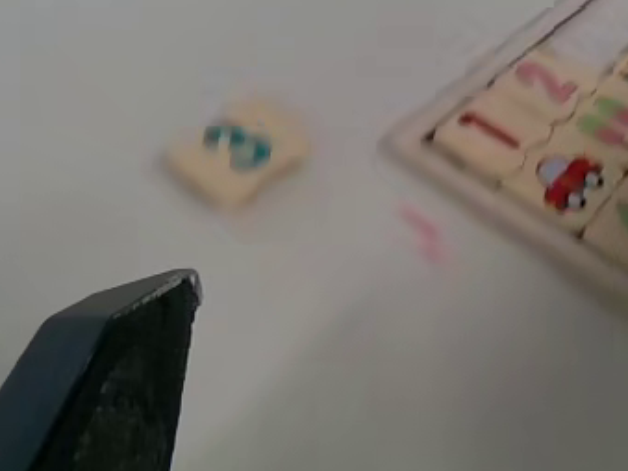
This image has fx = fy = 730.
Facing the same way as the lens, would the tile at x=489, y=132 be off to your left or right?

Right.

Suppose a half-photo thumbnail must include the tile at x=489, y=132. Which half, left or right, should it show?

Right.

